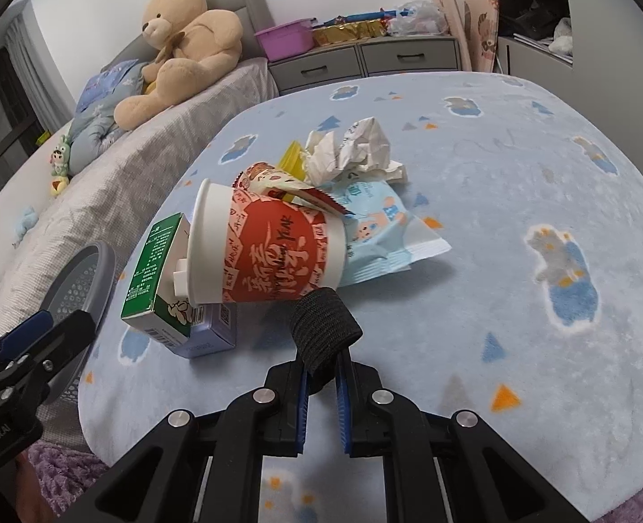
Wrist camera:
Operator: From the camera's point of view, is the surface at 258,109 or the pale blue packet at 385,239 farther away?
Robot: The surface at 258,109
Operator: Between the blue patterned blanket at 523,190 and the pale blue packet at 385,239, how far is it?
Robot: 15.6 centimetres
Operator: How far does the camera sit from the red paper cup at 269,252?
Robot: 13.1 centimetres
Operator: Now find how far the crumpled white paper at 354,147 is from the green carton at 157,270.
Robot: 14.9 centimetres
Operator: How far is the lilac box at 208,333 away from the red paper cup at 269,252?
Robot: 6.7 centimetres
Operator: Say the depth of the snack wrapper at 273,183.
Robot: 15.2 centimetres
